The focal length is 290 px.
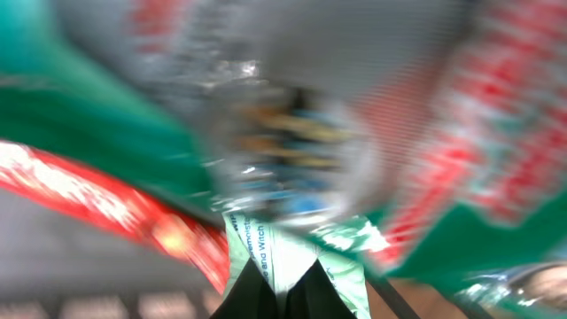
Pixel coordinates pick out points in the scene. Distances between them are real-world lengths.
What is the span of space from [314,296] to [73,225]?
0.444 ft

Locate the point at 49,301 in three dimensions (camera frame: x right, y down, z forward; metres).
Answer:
(-0.121, 0.073, 0.146)

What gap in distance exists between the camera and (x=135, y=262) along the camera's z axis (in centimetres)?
15.6

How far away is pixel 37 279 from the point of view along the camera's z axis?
145 mm

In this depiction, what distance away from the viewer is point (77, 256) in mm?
147

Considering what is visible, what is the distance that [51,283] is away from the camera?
0.483 feet

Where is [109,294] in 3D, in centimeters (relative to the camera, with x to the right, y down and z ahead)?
(-9.6, 7.4, 15.7)

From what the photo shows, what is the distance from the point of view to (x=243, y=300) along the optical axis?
6.1 centimetres

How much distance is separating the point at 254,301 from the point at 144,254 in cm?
12.0

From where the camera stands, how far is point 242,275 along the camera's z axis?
0.07 meters

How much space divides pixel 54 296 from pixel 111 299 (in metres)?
0.03

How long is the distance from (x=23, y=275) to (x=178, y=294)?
2.99 inches

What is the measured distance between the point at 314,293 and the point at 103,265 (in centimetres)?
13.8

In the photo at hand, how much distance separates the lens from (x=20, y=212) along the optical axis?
0.13 meters

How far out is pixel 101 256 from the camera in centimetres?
15.0

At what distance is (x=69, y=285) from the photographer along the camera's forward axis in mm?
150

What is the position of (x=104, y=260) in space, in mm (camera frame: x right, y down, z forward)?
(-96, 53, 151)
